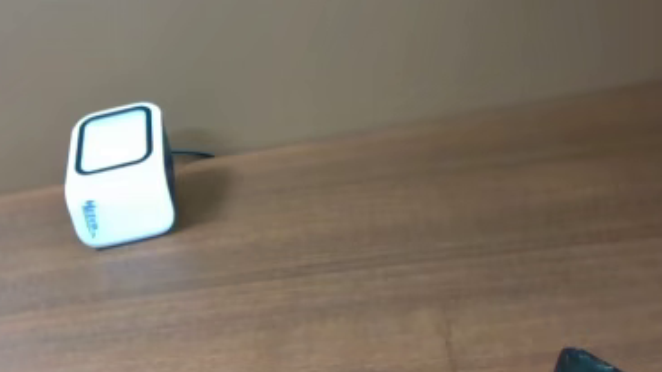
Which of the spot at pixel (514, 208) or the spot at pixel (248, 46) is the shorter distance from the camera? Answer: The spot at pixel (514, 208).
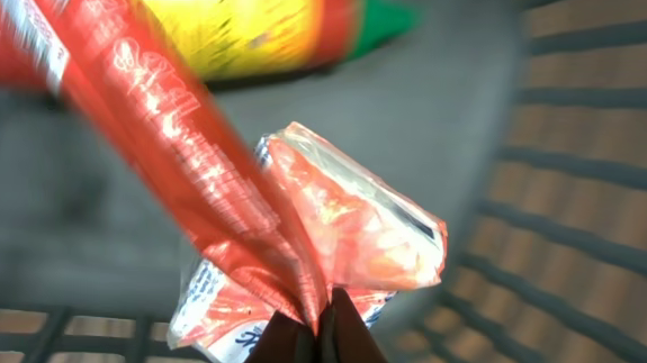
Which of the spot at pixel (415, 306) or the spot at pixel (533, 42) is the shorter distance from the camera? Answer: The spot at pixel (533, 42).
